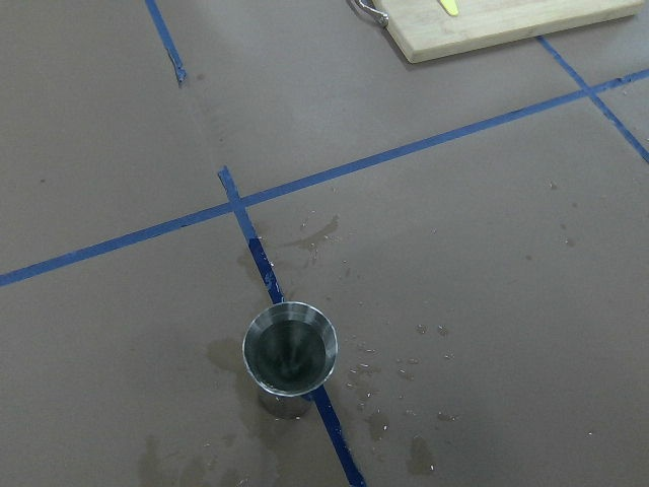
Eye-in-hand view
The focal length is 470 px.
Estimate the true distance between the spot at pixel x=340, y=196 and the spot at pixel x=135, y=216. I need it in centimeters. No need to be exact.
17 cm.
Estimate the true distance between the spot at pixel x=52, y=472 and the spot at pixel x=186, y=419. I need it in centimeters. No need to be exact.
9 cm.
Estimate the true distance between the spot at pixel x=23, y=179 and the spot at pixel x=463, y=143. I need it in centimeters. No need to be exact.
40 cm.
